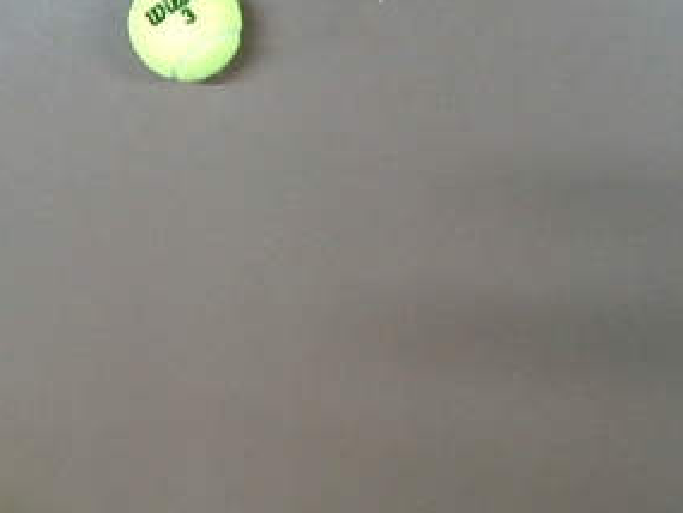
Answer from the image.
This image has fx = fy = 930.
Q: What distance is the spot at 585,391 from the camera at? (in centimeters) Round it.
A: The depth is 65 centimeters.
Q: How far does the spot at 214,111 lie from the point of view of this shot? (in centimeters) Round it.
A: It's 61 centimeters away.
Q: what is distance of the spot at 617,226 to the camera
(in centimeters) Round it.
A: Somewhere near 63 centimeters.
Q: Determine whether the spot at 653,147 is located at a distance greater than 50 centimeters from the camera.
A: yes
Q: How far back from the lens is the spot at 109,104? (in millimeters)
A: The camera is 603 millimeters from the spot at 109,104.
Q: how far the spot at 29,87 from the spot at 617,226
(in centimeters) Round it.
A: The distance is about 40 centimeters.
